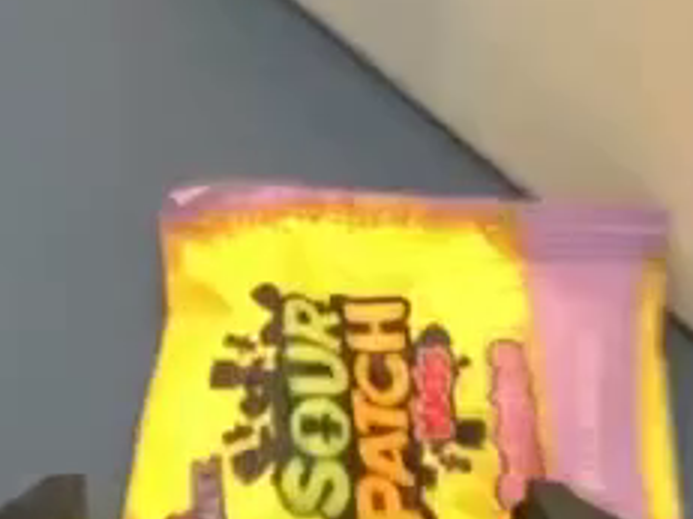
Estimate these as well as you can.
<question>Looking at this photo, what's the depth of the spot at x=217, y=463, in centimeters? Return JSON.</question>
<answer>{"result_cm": 14.0}</answer>
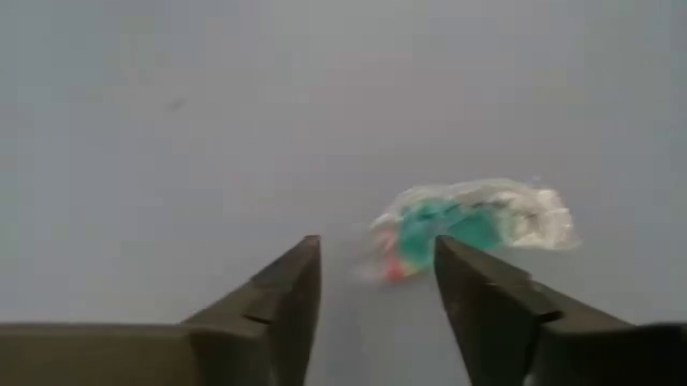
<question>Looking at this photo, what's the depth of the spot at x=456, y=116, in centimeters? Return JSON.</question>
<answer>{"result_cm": 14.9}</answer>
